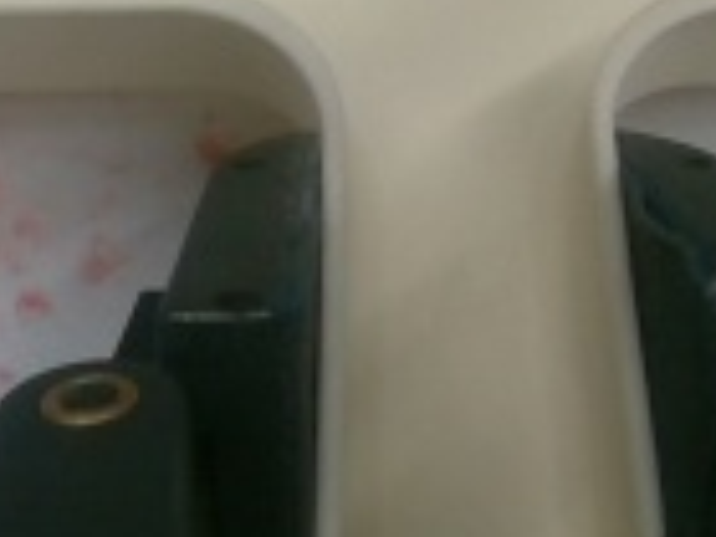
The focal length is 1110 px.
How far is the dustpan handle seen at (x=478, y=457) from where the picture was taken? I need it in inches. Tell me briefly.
The dustpan handle seen at (x=478, y=457) lies at roughly 3.7 in from the camera.
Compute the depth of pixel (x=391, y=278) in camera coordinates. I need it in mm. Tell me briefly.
The camera sees pixel (x=391, y=278) at a depth of 101 mm.
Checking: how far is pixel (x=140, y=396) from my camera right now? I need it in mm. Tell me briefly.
Relative to the camera, pixel (x=140, y=396) sits at a depth of 69 mm.
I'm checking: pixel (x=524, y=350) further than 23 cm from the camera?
Nope.
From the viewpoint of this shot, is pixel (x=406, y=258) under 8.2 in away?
Yep.
